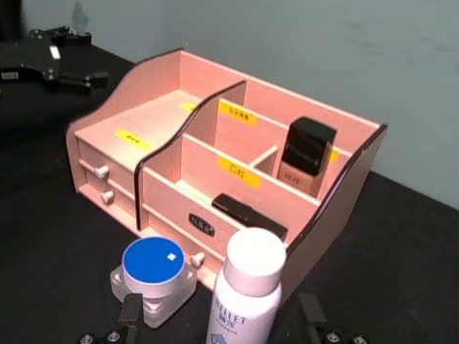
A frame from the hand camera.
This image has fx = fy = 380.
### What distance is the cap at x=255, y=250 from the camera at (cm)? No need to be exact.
Estimated at 22 centimeters.

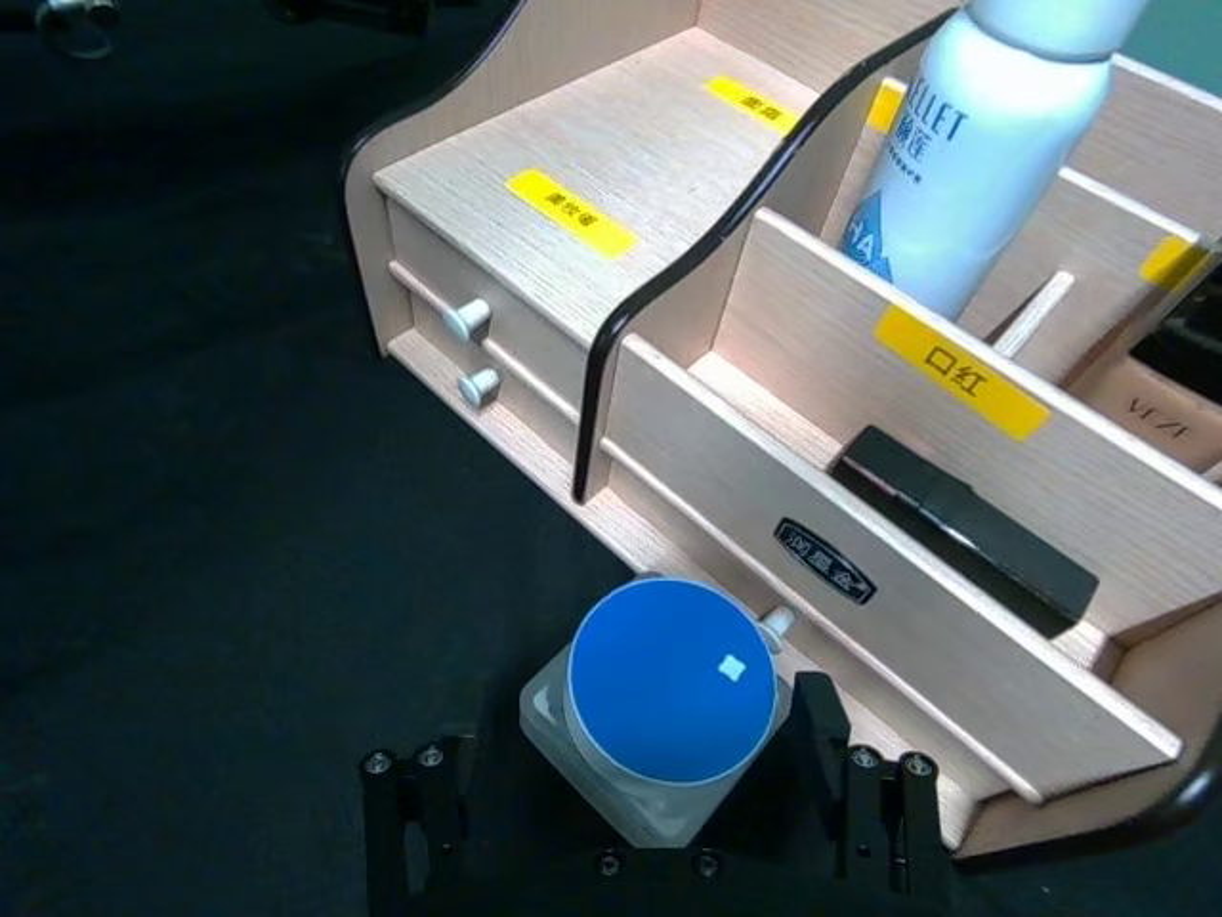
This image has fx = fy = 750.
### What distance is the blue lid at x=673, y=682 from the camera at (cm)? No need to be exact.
Estimated at 19 centimeters.

